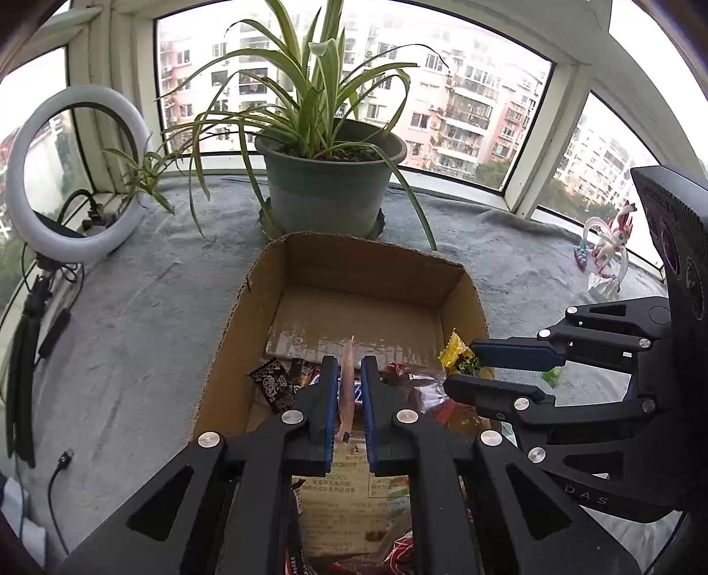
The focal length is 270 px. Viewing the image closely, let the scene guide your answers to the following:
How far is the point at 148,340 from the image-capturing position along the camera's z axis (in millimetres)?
201

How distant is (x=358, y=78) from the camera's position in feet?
0.59

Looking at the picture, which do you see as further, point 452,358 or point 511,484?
point 452,358

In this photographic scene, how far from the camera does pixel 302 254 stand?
231mm

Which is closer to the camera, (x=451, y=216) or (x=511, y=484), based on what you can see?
(x=511, y=484)

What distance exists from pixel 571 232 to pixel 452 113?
0.36 meters

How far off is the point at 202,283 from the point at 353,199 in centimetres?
17.3

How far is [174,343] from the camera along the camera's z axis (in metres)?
0.20

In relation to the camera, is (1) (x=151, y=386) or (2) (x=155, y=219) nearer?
(1) (x=151, y=386)

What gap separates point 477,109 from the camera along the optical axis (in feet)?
1.04

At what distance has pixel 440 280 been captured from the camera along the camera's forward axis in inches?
9.19

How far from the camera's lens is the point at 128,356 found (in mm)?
186

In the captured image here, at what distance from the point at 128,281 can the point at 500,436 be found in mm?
349

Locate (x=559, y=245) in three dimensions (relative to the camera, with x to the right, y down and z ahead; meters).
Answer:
(0.404, -0.093, 0.403)

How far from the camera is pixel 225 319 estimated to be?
0.23 metres

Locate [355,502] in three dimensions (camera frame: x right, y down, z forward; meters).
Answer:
(0.004, 0.115, 0.117)

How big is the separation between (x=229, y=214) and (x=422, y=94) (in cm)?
32.8
